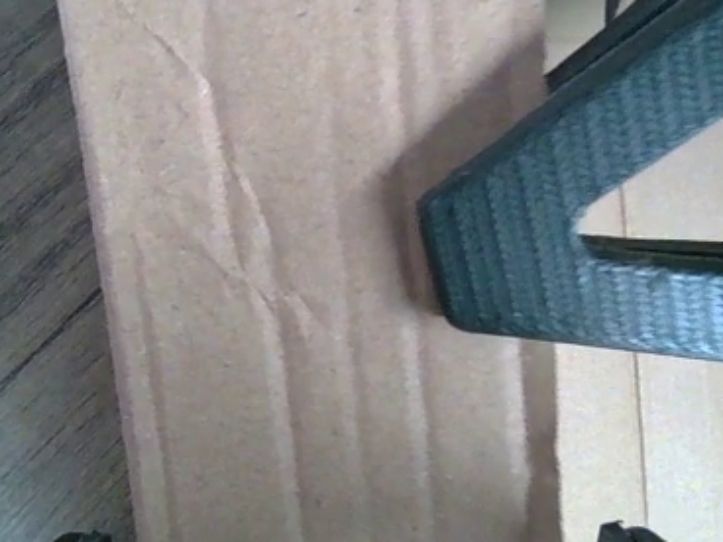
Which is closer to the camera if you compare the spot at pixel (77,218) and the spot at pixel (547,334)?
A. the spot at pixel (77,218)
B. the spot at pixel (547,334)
B
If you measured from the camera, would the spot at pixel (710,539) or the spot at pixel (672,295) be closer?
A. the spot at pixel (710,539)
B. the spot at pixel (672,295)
B
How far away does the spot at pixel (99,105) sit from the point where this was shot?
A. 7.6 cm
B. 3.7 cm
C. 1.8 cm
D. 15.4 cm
A
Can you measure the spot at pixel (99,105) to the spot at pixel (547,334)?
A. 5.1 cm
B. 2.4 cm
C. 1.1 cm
A
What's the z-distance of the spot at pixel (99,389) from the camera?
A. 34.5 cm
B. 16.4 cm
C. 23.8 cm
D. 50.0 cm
B
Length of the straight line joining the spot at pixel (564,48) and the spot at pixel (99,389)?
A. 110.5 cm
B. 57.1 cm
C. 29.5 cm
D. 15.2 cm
D
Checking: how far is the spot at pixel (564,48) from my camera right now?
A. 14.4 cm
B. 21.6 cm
B
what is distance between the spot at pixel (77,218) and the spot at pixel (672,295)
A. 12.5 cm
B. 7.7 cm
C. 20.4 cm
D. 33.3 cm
A
